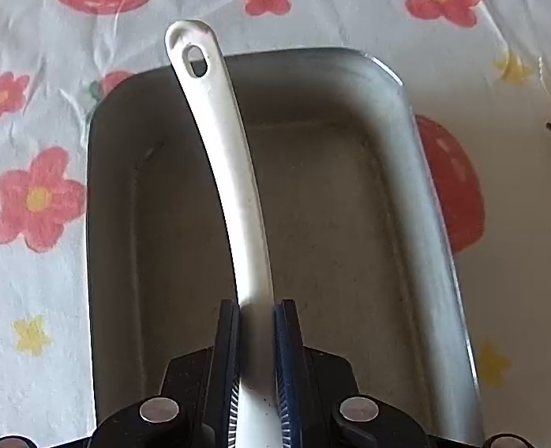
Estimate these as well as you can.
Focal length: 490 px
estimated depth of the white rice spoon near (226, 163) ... 4.7 in
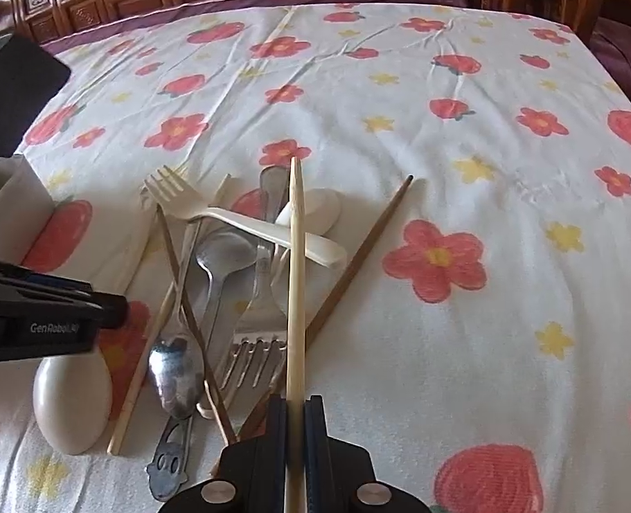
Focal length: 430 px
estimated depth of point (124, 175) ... 12.2 in
